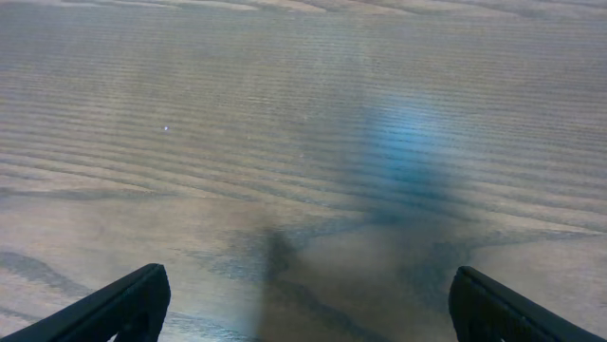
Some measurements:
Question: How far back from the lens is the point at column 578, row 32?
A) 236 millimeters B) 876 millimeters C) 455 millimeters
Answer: A) 236 millimeters

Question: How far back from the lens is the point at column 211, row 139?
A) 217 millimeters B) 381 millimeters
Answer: A) 217 millimeters

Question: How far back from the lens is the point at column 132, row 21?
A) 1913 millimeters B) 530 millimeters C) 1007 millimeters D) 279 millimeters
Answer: D) 279 millimeters

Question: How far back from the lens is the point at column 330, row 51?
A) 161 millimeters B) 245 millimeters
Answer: B) 245 millimeters

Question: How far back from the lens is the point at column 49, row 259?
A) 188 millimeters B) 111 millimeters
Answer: A) 188 millimeters

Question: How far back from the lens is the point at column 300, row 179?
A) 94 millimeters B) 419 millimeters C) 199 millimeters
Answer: C) 199 millimeters

